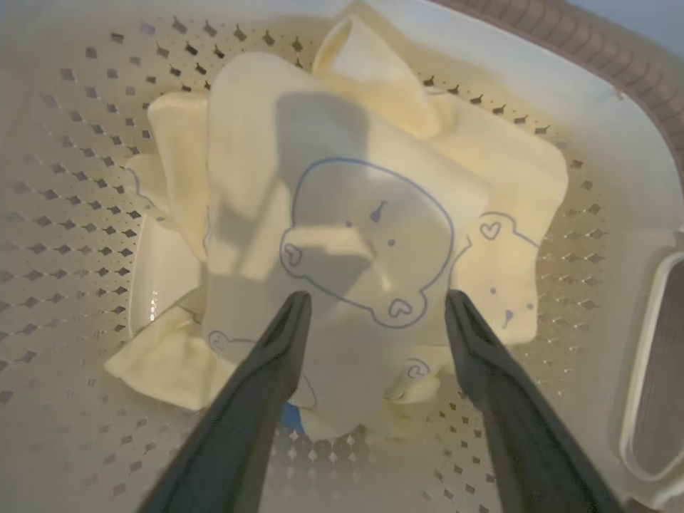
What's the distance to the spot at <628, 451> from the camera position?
It's about 4.2 inches away.
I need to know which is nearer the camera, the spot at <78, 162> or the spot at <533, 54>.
Looks like the spot at <533, 54>.
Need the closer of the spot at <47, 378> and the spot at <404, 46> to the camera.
Going with the spot at <404, 46>.
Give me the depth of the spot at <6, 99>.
Depth: 6.4 inches.
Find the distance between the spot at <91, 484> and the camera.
I'd say 6.2 inches.
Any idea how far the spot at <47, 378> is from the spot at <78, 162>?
approx 4.3 inches
